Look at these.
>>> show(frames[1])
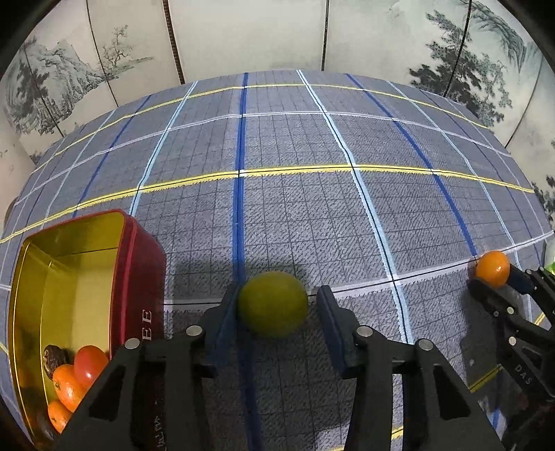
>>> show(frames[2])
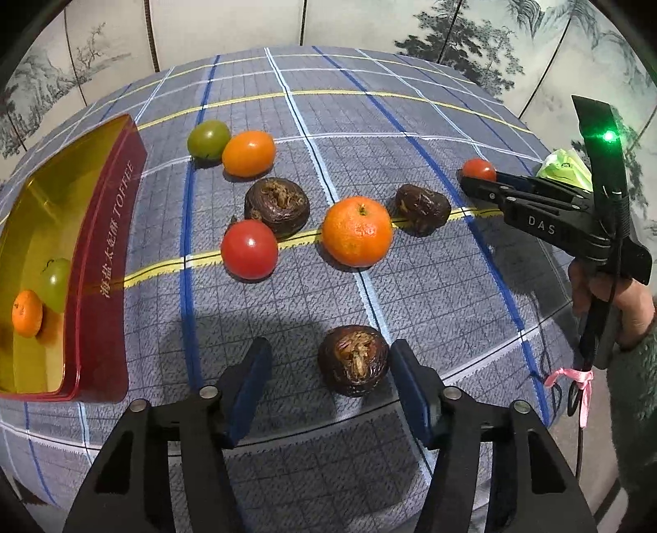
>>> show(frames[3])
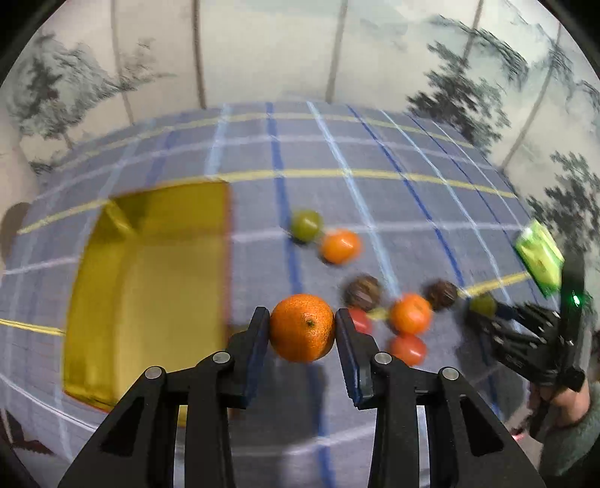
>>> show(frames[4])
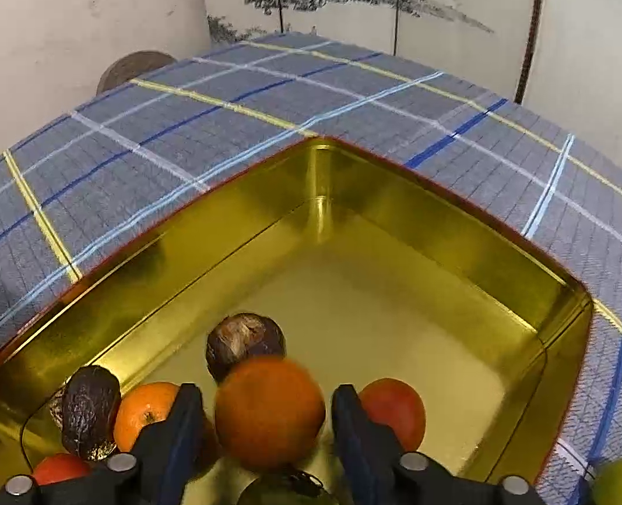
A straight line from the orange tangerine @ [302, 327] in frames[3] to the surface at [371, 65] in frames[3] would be 93.1 cm long.
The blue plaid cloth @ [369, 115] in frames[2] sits 23.5 cm from the camera.
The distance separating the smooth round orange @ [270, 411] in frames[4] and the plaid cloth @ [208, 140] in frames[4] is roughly 26.0 cm.
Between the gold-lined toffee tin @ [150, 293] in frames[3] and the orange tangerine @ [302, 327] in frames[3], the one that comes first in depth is the orange tangerine.
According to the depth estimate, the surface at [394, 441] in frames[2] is 10.8 cm from the camera.
